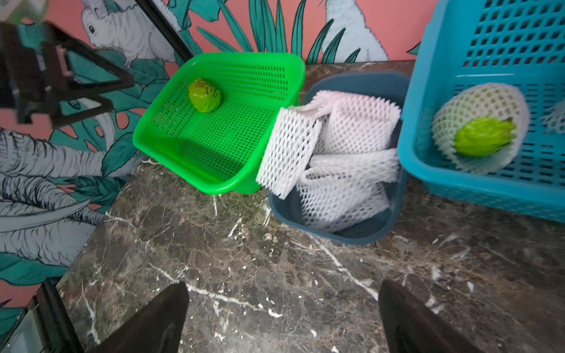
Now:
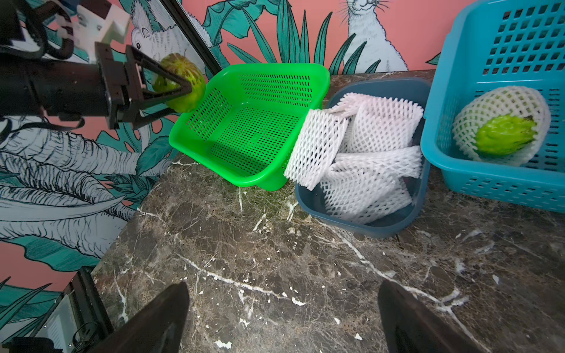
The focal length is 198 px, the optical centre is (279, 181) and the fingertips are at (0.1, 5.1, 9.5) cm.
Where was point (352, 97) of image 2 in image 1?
[324, 96]
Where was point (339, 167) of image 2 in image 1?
[312, 174]
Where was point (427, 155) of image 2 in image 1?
[404, 162]
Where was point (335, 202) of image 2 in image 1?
[312, 208]
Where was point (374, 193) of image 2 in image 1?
[350, 201]
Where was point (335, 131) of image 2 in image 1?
[307, 134]
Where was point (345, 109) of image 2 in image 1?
[318, 109]
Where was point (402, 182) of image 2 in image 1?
[380, 186]
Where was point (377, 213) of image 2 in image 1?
[355, 218]
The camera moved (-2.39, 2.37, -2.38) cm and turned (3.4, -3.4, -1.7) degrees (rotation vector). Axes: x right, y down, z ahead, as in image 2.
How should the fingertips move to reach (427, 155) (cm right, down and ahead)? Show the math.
Match in image 1: (404, 162)
Lens distortion: small
Without the rotation = (404, 162) rotated by (-3.4, 3.4, 1.7) degrees = (421, 177)
Parallax in y = 177 - 155 = 22 px
Pixels from centre = 177 - 181 = -4 px
Depth = (focal length * move down - pixels from centre * move ahead) / parallax = (198 * 2.37 - (-4) * (-2.38)) / 22 = (469.26 - 9.52) / 22 = 459.74 / 22 = 20.9 cm
Right of the camera = (x - centre x) * depth / focal length = (427 - 279) * 20.9 / 198 = 15.6 cm
Down from the camera = (y - centre y) * depth / focal length = (155 - 181) * 20.9 / 198 = -2.7 cm
From the fingertips = (right, down, depth) - fingertips = (15.6, -2.7, 20.9) - (0.1, 5.1, 9.5) = (15.5, -7.8, 11.4) cm
Between the fingers? no
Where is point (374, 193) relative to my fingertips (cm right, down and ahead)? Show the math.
Match in image 1: (350, 201)
Lens distortion: small
Without the rotation = (350, 201) rotated by (-3.4, 3.4, 1.7) degrees = (363, 216)
Parallax in y = 216 - 193 = 23 px
Pixels from centre = 216 - 181 = 35 px
Depth = (focal length * move down - pixels from centre * move ahead) / parallax = (198 * 2.37 - 35 * (-2.38)) / 23 = (469.26 - (-83.3)) / 23 = 552.56 / 23 = 24.0 cm
Right of the camera = (x - centre x) * depth / focal length = (374 - 279) * 24.0 / 198 = 11.5 cm
Down from the camera = (y - centre y) * depth / focal length = (193 - 181) * 24.0 / 198 = 1.5 cm
From the fingertips = (right, down, depth) - fingertips = (11.5, 1.5, 24.0) - (0.1, 5.1, 9.5) = (11.4, -3.6, 14.5) cm
Between the fingers? no
